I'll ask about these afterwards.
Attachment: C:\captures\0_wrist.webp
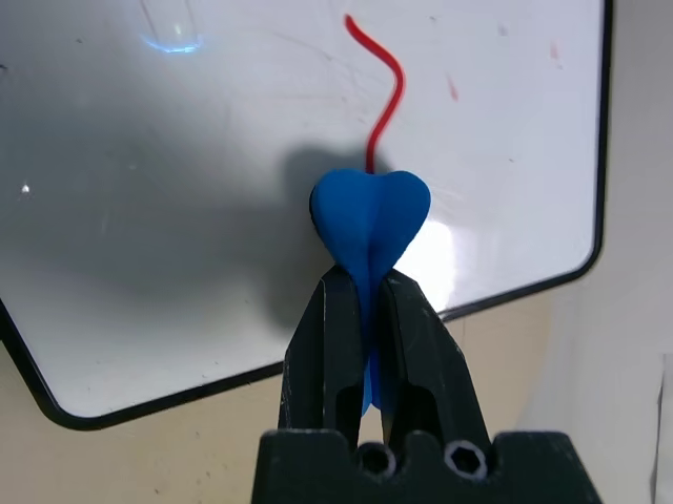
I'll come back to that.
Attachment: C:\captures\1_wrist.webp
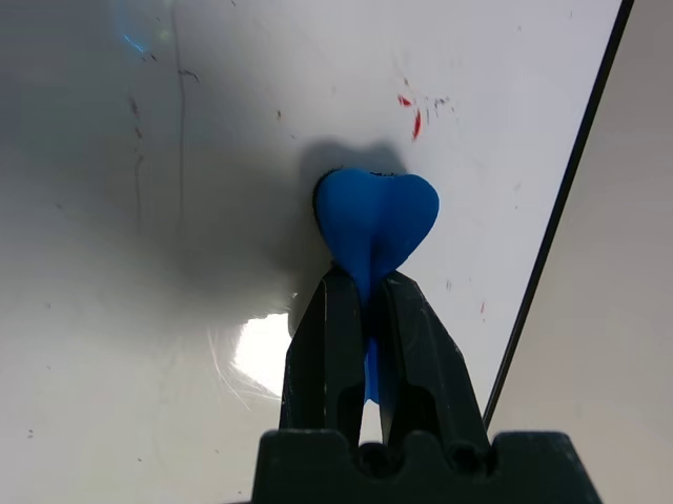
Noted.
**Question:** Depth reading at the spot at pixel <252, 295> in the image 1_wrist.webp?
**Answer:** 5.2 in

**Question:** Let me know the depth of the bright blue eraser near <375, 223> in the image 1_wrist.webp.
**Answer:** 4.7 in

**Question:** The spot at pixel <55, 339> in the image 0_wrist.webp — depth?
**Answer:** 5.0 in

